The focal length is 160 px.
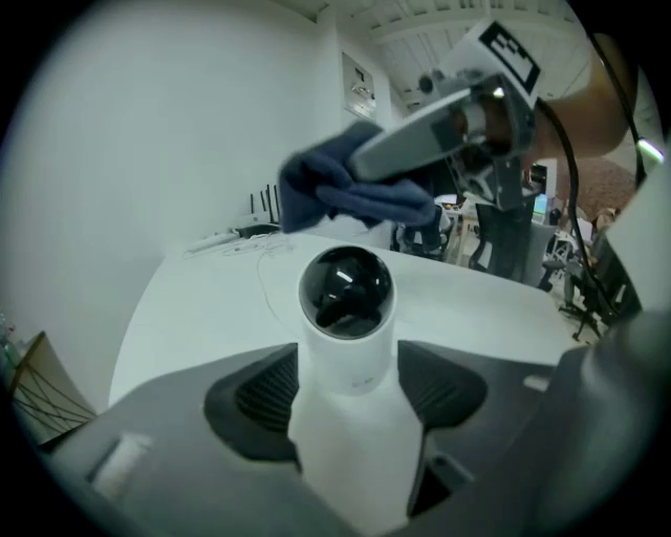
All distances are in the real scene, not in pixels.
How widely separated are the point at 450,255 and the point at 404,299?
83.54 inches

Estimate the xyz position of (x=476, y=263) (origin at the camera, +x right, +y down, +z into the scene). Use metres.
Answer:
(0.862, -0.014, 0.827)

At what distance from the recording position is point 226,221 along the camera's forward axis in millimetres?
745

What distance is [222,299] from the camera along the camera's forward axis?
239 millimetres

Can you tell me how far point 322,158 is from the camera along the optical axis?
104 mm

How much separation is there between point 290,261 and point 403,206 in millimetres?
322

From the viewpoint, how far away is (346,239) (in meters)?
1.207

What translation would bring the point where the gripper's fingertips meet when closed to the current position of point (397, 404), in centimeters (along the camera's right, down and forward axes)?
(3.9, 6.1, -0.9)

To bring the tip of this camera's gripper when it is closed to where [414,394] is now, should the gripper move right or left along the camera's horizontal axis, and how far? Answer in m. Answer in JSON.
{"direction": "right", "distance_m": 0.022}

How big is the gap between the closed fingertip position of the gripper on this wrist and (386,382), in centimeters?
6.2

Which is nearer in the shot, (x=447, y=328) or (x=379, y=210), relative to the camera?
(x=379, y=210)

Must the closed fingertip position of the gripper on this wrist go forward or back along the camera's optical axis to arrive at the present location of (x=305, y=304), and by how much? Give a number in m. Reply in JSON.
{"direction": "back", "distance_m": 0.020}

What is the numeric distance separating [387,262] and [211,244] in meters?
0.745

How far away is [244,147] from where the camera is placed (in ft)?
2.250

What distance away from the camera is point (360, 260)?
0.094m

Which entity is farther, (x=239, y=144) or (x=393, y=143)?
(x=239, y=144)

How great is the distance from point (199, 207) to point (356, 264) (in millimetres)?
951

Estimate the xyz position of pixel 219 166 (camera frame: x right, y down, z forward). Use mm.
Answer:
(-640, -527, 630)

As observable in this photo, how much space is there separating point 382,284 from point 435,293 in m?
0.196

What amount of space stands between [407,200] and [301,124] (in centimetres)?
124.3

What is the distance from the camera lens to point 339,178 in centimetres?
10.8

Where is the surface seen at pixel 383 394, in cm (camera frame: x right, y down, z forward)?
(3.6, 11.0, 11.0)

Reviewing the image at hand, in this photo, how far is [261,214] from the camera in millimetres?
666

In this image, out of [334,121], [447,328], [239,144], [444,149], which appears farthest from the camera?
[334,121]

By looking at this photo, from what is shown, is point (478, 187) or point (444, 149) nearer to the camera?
point (444, 149)

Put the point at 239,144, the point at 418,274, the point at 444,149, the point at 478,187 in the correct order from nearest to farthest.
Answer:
the point at 444,149 < the point at 478,187 < the point at 418,274 < the point at 239,144

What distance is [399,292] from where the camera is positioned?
246mm
